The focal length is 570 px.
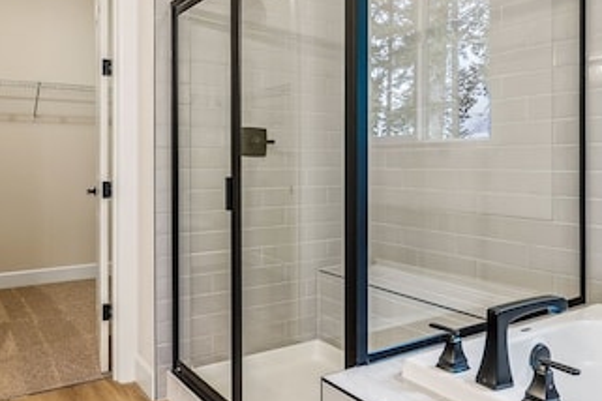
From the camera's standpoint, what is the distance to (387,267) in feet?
5.62

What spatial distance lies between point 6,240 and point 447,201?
396cm

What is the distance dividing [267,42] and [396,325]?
1.24m

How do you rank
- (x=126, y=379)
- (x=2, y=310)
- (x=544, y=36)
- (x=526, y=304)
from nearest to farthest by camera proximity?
(x=526, y=304)
(x=544, y=36)
(x=126, y=379)
(x=2, y=310)

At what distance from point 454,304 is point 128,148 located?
1.68 metres

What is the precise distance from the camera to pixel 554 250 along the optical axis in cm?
200

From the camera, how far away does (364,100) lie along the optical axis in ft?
4.95

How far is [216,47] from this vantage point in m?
2.40

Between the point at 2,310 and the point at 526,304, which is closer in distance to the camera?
the point at 526,304

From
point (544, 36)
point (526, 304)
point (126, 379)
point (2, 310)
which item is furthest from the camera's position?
point (2, 310)

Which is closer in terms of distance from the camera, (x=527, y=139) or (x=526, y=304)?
(x=526, y=304)

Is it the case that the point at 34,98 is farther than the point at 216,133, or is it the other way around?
the point at 34,98

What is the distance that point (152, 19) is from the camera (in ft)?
8.63

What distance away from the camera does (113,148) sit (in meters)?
2.84

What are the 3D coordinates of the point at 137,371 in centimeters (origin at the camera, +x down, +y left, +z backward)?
(81, 75, -287)

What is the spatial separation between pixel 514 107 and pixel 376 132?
804 mm

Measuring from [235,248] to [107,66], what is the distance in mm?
1189

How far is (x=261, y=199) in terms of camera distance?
2325 millimetres

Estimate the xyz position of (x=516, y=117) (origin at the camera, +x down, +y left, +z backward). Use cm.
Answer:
(-32, -83, -209)

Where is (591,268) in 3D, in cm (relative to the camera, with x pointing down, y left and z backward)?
(24, -103, -192)

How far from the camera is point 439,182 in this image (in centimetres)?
217

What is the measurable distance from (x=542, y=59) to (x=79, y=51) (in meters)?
4.17

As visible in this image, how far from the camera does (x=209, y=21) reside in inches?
95.5
